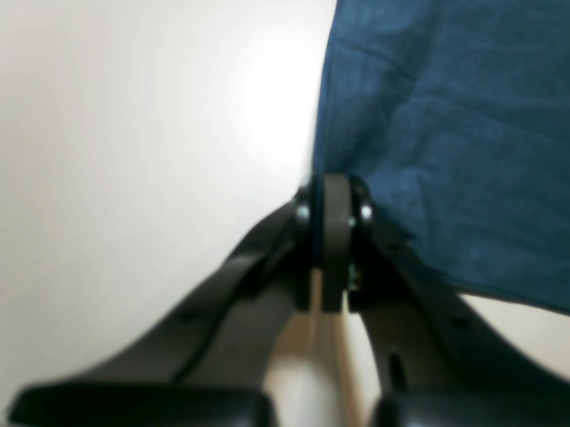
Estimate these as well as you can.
Depth to pixel (x=565, y=81), please.
a: 1.3 inches b: 2.8 inches c: 0.6 inches d: 5.8 inches
Answer:
d
I'd like the distance from the camera to pixel (x=561, y=141).
a: 5.5 inches b: 2.7 inches
Answer:
a
How far does pixel (x=147, y=296) lie from the point of view of this shot?
a: 0.5 inches b: 5.0 inches c: 2.3 inches d: 1.1 inches
Answer:
b
In this image, which is closer: pixel (x=500, y=367) or pixel (x=5, y=268)?
a: pixel (x=5, y=268) b: pixel (x=500, y=367)
Answer:
b
How far would I have to move to get from pixel (x=561, y=141) to pixel (x=147, y=296) in a straight line?
a: 3.8 inches b: 7.7 inches
Answer:
b
